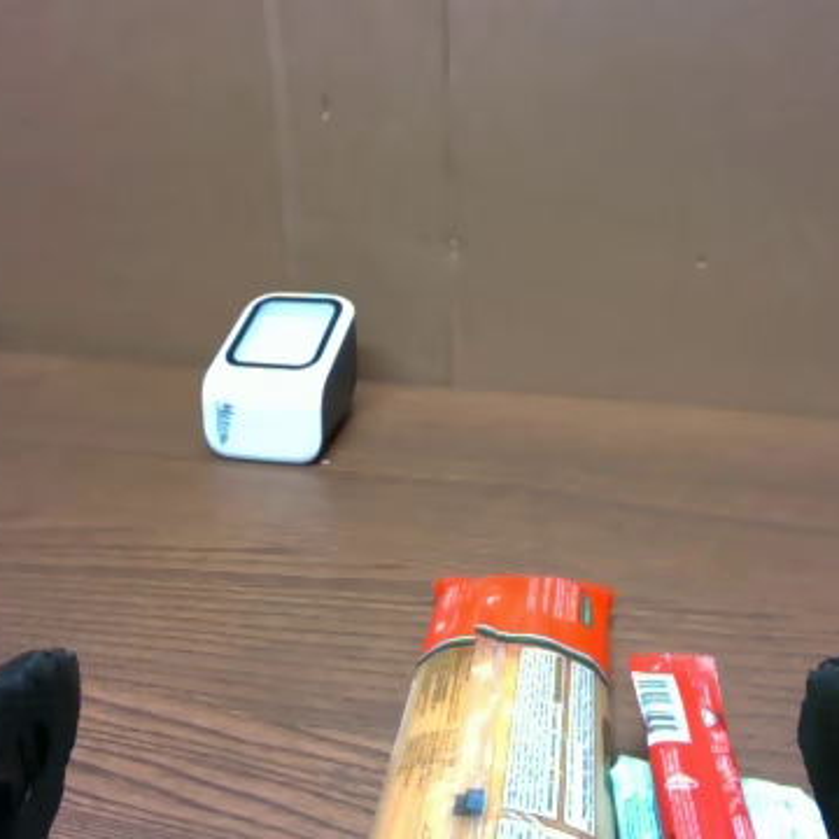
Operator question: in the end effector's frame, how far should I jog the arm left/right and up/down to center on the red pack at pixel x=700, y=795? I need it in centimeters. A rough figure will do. Move the gripper 8 centimeters right and 14 centimeters down.
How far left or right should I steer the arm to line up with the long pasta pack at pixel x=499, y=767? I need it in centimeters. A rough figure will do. Estimate: 2 centimeters right.
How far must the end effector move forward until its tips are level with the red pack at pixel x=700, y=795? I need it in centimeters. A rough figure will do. Estimated 10 centimeters.
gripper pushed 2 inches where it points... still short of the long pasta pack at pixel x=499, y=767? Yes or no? yes
